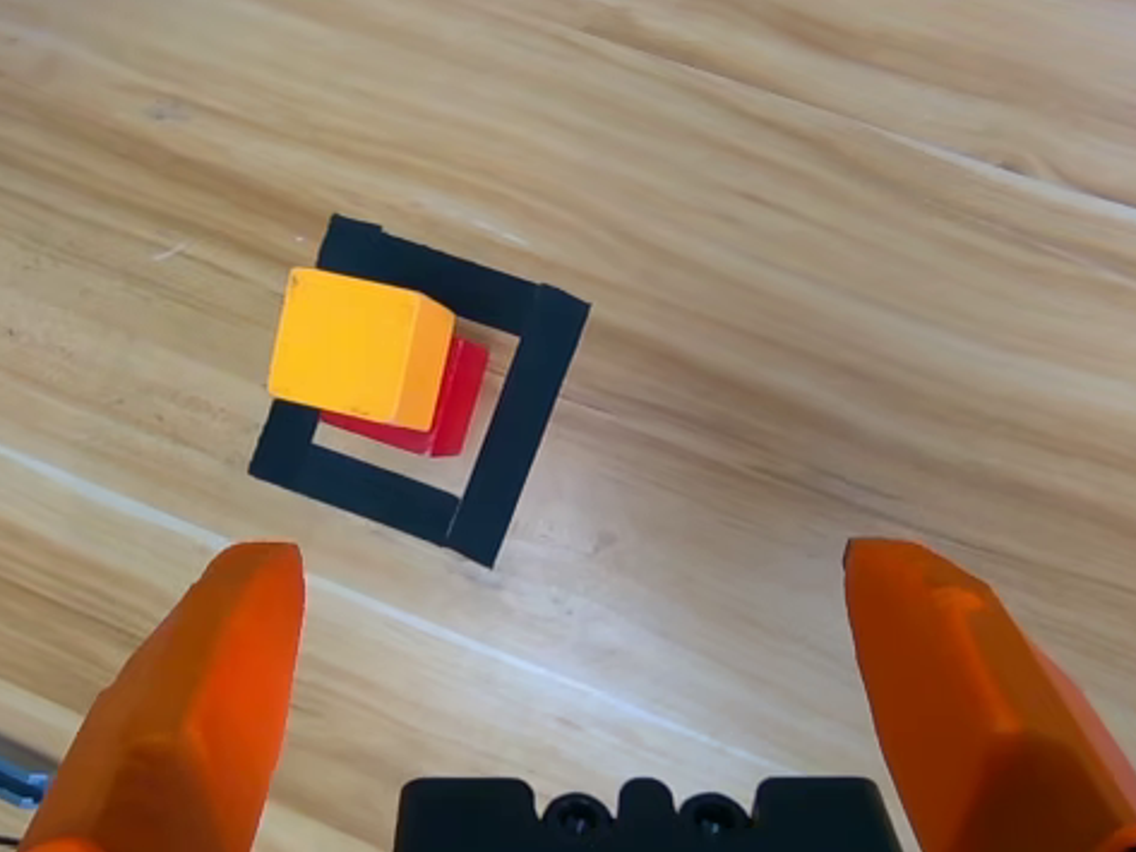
The yellow cube measures 4.9 centimeters across.
